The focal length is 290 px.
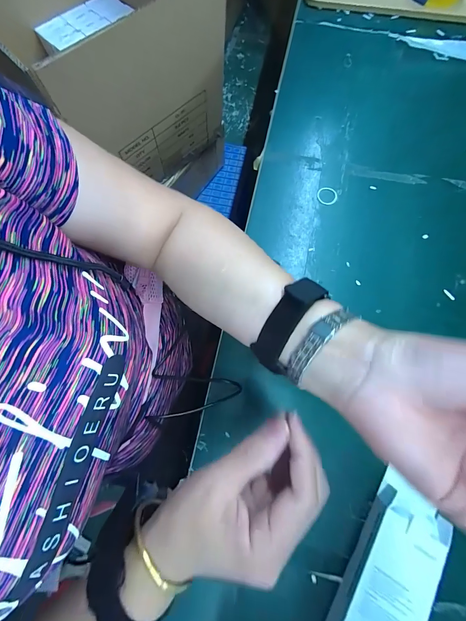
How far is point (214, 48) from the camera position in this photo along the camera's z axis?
1.453 ft

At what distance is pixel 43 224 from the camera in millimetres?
159

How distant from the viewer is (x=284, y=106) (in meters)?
0.45

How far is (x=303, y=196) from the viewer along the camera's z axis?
1.427ft

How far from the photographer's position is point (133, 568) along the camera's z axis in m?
0.24

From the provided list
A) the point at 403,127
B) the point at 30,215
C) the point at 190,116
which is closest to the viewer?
the point at 30,215

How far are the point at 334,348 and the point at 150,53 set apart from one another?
2.056 ft

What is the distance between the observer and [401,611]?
1.114ft

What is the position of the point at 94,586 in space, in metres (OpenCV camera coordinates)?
(-0.103, 0.197, 0.252)

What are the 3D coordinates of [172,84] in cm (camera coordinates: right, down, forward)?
(-12.5, -47.5, 52.4)

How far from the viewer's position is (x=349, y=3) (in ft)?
1.60

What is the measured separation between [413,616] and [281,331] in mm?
332

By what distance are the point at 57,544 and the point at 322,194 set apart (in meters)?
0.47

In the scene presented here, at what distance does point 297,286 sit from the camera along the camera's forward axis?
0.22 metres

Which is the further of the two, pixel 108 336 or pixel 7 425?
pixel 108 336

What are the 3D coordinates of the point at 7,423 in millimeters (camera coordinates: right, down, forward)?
(-115, 54, 159)

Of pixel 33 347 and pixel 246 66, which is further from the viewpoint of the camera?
pixel 246 66

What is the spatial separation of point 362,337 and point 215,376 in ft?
0.79

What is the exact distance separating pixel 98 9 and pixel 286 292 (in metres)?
0.84

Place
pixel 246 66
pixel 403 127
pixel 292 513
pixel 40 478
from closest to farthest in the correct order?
pixel 40 478 < pixel 292 513 < pixel 403 127 < pixel 246 66

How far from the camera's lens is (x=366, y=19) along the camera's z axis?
486 millimetres

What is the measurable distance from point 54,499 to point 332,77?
2.194 ft

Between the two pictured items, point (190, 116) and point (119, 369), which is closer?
point (119, 369)
